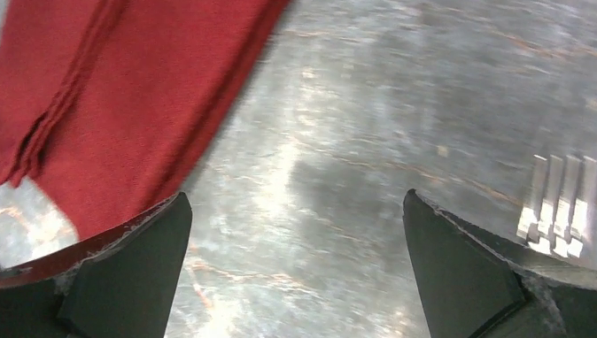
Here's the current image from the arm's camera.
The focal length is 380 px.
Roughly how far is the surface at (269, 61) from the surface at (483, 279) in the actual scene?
About 14.4 cm, straight-line.
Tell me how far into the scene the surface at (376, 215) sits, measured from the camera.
Roughly 18.2 cm.
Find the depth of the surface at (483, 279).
About 8.6 cm from the camera.
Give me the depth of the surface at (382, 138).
That's 17.7 cm.
